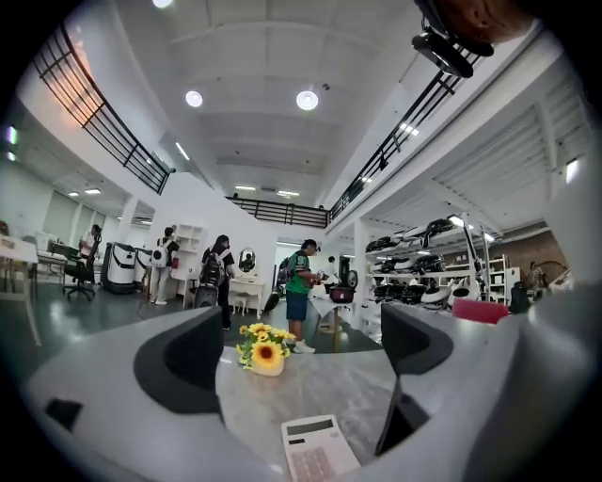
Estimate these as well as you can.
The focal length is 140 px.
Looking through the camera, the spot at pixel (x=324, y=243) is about 5.5 m away.
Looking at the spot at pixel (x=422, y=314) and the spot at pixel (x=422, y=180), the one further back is the spot at pixel (x=422, y=180).
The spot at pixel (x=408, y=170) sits 1.7 m from the camera.
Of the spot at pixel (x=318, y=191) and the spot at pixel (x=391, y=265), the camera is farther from the spot at pixel (x=318, y=191).
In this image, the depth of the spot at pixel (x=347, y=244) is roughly 5.6 m.
